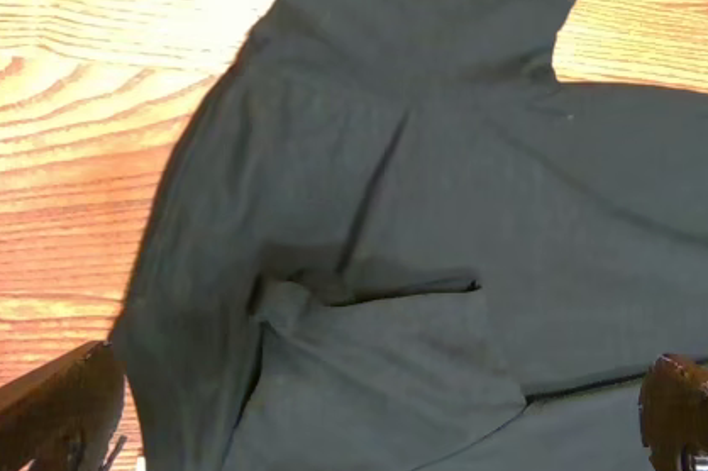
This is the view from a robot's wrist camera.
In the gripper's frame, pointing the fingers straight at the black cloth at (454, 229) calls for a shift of 4.3 cm right and 10.7 cm down.
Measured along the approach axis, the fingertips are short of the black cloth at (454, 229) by 22.4 cm.
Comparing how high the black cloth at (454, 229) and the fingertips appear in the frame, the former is higher.
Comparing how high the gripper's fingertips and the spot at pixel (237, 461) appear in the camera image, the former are higher.
